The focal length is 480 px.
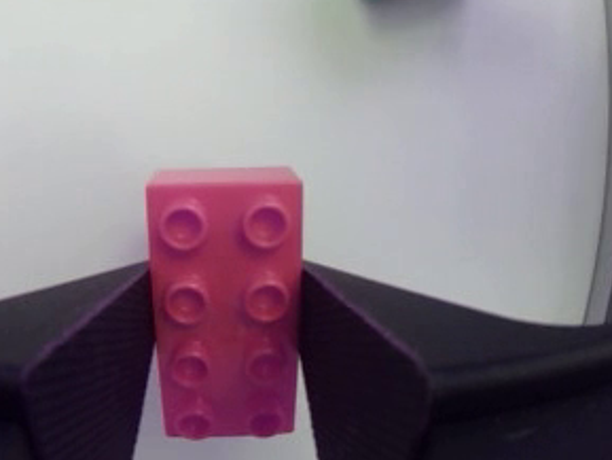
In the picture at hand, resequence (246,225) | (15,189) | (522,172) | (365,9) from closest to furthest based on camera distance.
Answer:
(246,225), (15,189), (365,9), (522,172)

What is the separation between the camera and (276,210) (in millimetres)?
94

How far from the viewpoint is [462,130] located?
0.19 meters

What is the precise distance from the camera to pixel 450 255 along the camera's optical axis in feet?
0.63

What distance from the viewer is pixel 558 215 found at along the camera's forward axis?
22.3cm

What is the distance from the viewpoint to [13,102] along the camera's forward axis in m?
0.12

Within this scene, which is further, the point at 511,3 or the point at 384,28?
the point at 511,3

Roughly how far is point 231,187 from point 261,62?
0.231 ft

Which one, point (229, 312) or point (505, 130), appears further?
point (505, 130)

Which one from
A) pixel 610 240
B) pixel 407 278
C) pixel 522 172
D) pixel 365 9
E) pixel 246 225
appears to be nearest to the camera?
pixel 246 225

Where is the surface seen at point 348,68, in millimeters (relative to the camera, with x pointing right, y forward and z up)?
(16, 159, 55)

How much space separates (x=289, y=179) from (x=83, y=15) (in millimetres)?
84

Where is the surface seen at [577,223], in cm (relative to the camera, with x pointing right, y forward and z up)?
(14.8, 23.3, -0.3)

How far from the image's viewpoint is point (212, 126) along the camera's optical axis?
0.465 feet

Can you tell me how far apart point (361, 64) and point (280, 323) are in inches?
3.99

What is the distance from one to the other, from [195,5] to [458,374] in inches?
5.15

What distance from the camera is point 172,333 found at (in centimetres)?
9.6

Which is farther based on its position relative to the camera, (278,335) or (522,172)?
(522,172)

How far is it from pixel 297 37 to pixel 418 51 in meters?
0.05

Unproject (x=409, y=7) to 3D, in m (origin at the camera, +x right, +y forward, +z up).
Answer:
(0.043, 0.168, 0.083)

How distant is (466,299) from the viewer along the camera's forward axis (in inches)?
7.85

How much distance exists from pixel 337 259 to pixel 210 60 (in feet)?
0.26

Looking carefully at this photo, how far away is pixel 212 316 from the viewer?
96 millimetres
